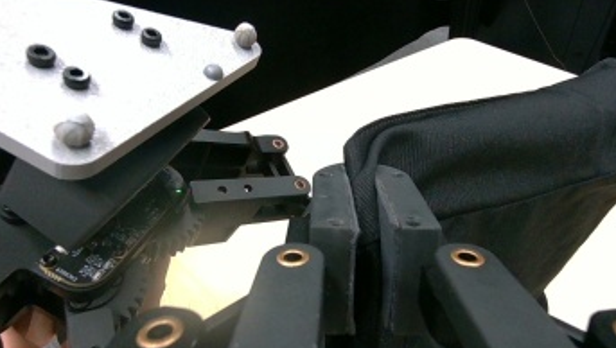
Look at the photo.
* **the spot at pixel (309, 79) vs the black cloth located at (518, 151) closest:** The black cloth located at (518, 151)
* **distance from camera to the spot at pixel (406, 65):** 22.0 in
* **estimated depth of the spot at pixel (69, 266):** 3.6 in
